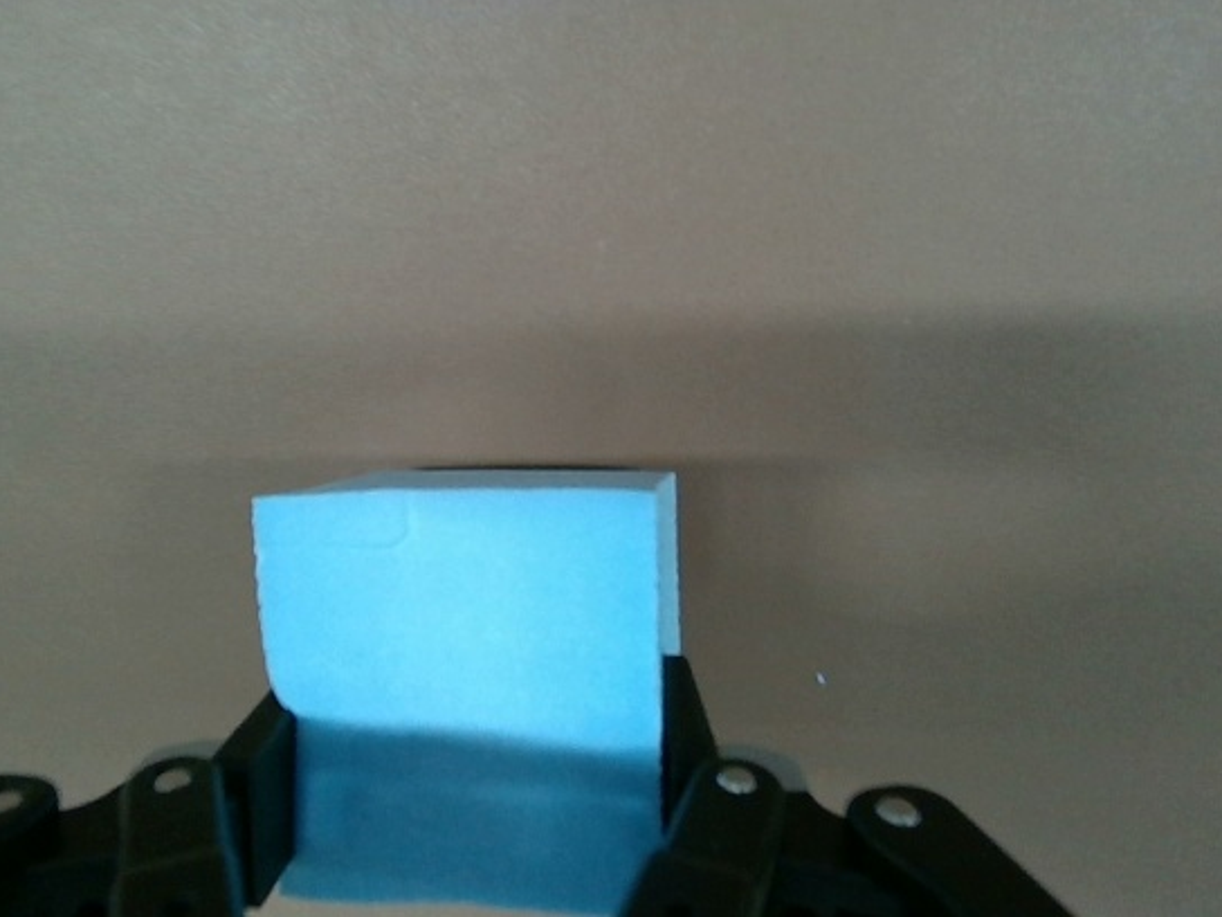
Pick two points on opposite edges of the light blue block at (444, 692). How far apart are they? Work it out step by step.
Physical size ≈ 5.9 cm
Edge pixels: (277, 692), (661, 692)
Apparent size = 661 − 277 = 384 px
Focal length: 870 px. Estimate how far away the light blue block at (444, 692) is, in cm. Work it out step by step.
Distance from the camera = focal length × physical size / apparent size = 870 × 5.9 / 384 = 13.4 cm
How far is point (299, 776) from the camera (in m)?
0.135
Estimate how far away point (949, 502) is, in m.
0.182
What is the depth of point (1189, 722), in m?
0.186
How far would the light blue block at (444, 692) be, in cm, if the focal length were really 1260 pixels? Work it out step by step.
Distance from the camera = focal length × physical size / apparent size = 1260 × 5.9 / 384 = 19.4 cm
